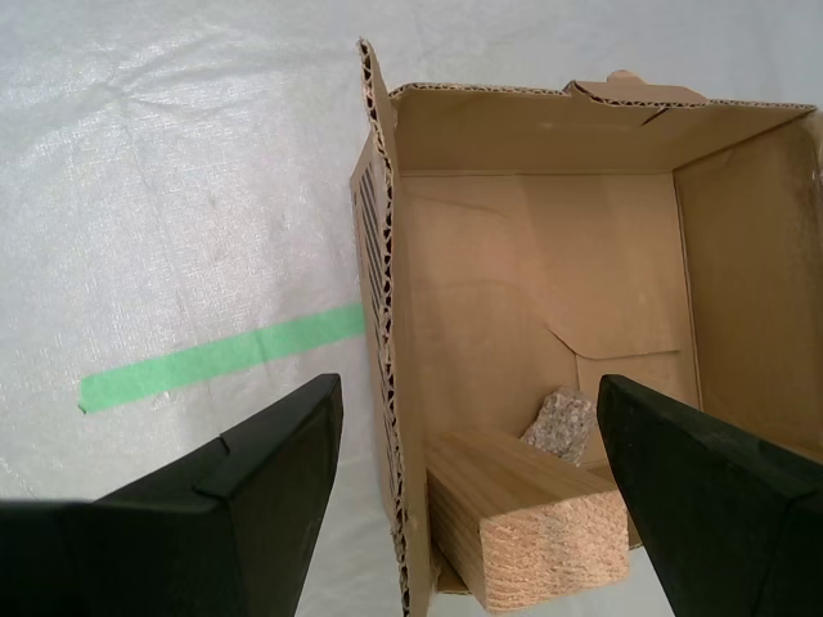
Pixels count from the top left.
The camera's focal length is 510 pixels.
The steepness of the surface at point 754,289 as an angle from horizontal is 86°.
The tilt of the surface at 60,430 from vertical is 90°.
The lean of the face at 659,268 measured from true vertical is 90°.
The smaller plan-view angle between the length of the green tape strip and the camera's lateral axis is 16°.
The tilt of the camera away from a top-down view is 14°.
